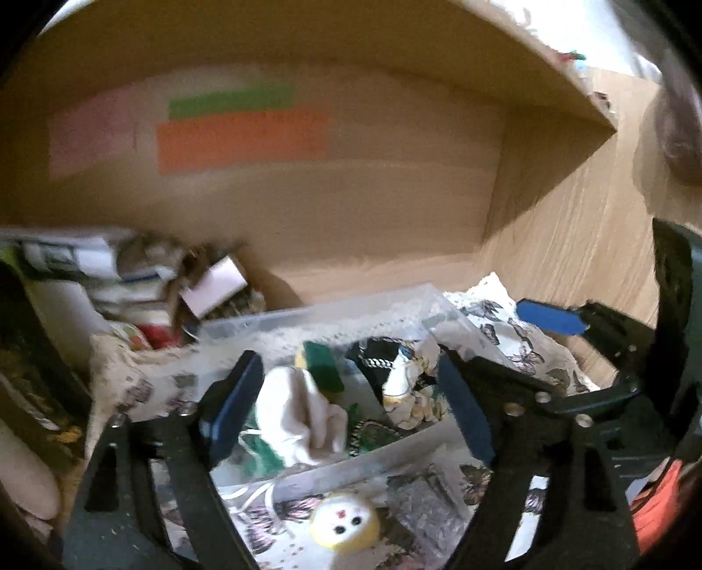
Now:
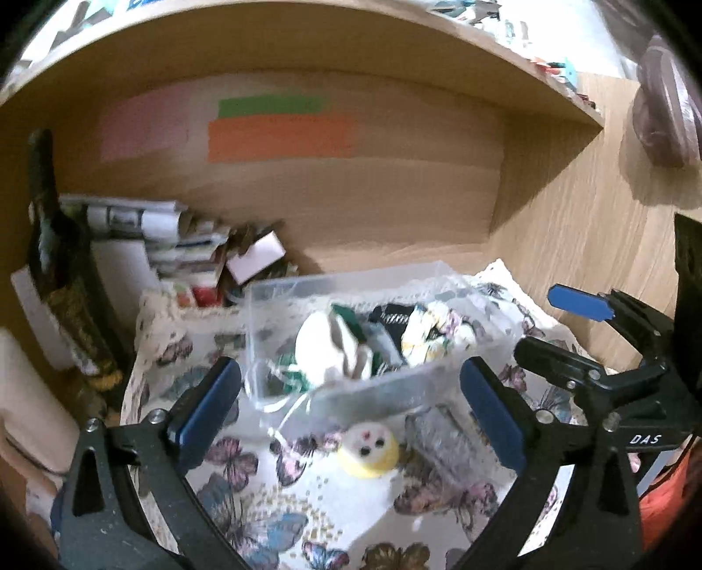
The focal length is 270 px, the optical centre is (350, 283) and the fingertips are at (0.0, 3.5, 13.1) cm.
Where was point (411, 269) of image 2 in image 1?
[394, 294]
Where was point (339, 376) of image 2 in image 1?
[306, 456]
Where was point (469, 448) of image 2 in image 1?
[459, 523]
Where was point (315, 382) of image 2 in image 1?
[280, 453]
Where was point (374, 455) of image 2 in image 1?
[350, 534]
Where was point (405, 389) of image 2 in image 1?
[385, 458]
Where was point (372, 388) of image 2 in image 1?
[346, 464]
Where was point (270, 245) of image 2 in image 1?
[229, 273]
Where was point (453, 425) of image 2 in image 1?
[441, 498]
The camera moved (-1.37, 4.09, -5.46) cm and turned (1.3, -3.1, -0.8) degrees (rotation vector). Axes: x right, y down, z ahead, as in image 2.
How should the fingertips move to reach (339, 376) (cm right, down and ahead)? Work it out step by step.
Same point in image 1: (306, 456)
Lens distortion: too large to triangulate
Estimated depth ≈ 19.5 cm
Right of the camera ≈ -0.8 cm
Down from the camera ≈ 7.0 cm
Offset = (right, down, depth) − fingertips = (-0.8, 7.0, 19.5) − (0.0, 3.5, 13.1) = (-0.8, 3.5, 6.4) cm
Between the fingers? no
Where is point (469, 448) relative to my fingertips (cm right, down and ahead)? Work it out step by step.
Same point in image 1: (459, 523)
Lens distortion: too large to triangulate
Estimated depth ≈ 19.7 cm
Right of the camera ≈ 10.9 cm
Down from the camera ≈ 15.2 cm
Offset = (right, down, depth) − fingertips = (10.9, 15.2, 19.7) − (0.0, 3.5, 13.1) = (10.9, 11.7, 6.6) cm
Between the fingers? no
